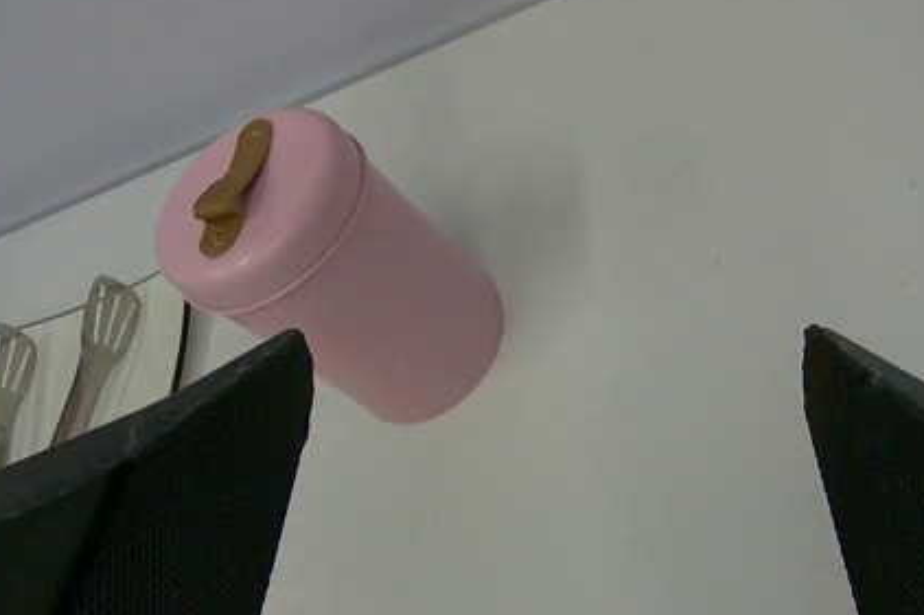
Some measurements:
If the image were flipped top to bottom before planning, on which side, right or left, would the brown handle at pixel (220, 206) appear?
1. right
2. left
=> 2
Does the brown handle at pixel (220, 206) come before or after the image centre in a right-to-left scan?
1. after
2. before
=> 1
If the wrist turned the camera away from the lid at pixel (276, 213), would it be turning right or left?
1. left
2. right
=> 2
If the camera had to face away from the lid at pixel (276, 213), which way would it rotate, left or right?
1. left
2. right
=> 2
